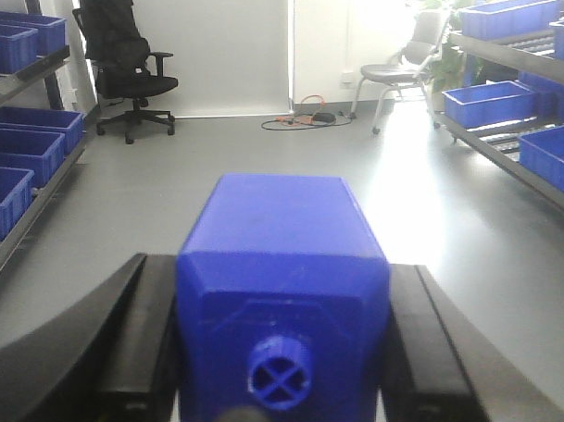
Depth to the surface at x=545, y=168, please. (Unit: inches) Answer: 83.8
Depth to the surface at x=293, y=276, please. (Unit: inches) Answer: 3.4
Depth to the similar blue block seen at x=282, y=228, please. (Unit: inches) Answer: 3.9
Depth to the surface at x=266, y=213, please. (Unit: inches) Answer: 4.1
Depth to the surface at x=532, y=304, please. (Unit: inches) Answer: 66.0
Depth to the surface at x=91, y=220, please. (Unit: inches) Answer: 90.4
